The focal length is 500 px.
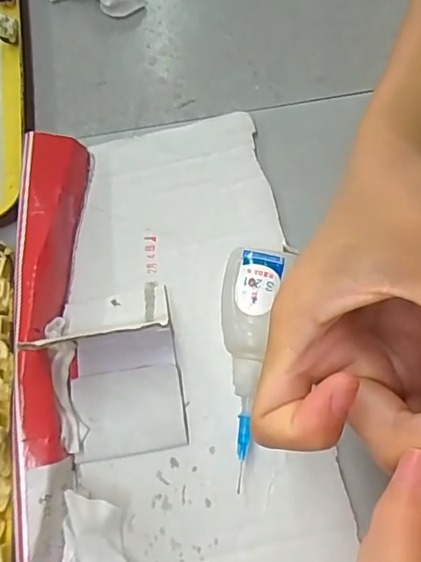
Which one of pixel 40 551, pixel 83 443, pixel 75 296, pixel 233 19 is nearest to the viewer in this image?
pixel 40 551

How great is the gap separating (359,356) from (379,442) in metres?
0.028

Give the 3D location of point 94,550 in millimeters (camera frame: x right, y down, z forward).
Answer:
(-48, 112, 217)

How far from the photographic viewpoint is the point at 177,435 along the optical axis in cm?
23.2

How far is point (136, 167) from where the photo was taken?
0.914 ft

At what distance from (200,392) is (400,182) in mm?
131

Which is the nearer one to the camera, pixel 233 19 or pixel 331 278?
pixel 331 278

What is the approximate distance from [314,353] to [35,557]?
137 mm

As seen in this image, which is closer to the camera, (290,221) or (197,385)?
(197,385)

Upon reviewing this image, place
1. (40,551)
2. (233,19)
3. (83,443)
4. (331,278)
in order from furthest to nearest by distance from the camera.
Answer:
1. (233,19)
2. (83,443)
3. (40,551)
4. (331,278)

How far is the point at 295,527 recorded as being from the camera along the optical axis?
0.714 ft

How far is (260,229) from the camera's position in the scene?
0.260 m

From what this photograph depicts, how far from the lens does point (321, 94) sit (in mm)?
287

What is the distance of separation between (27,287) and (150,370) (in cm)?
7.1

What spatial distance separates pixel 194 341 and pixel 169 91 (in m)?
0.154

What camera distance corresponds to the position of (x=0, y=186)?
0.285 metres

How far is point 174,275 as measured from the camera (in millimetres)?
258

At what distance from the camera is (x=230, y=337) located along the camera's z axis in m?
0.228

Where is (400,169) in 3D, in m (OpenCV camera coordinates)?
(0.067, -0.039, 0.171)

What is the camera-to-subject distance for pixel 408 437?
0.496 feet

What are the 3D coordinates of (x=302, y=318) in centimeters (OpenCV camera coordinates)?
(3.0, 1.2, 16.4)

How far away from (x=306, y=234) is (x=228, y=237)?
0.134 ft
